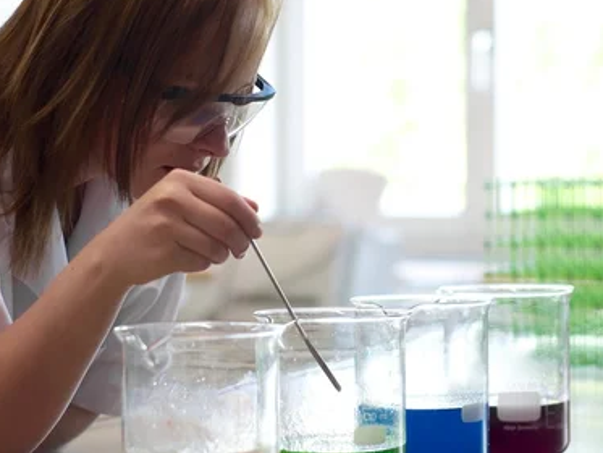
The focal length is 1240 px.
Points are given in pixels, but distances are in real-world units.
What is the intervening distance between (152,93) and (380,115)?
3200 millimetres

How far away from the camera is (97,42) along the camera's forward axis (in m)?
1.10

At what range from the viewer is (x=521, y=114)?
3960mm

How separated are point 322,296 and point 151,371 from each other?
2799 mm

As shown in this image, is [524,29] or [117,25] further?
[524,29]

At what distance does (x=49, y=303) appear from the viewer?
935 mm

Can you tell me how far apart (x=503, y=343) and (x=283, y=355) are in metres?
0.32

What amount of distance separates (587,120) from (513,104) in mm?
267

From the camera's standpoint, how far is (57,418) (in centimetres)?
99

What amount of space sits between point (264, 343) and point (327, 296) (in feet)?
9.16

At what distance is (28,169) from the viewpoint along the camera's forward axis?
1.07 meters

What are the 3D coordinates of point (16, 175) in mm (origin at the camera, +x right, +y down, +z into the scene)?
(-243, -44, 1069)

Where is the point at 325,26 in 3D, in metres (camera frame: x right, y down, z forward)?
(0.09, -0.71, 4.39)

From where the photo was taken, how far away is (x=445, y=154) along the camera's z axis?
4104mm

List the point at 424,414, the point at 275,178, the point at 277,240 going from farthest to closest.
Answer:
the point at 275,178 → the point at 277,240 → the point at 424,414

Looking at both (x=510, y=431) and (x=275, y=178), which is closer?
(x=510, y=431)

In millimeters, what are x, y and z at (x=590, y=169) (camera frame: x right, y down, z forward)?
(901, -179, 3811)

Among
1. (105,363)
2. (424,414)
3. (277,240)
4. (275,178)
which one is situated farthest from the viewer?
(275,178)

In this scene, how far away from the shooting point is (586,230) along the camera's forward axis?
1787mm

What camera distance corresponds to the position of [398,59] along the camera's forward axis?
13.9 feet

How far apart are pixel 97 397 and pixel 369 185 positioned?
2.74m

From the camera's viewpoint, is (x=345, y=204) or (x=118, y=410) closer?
(x=118, y=410)

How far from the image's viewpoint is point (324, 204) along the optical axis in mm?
3987
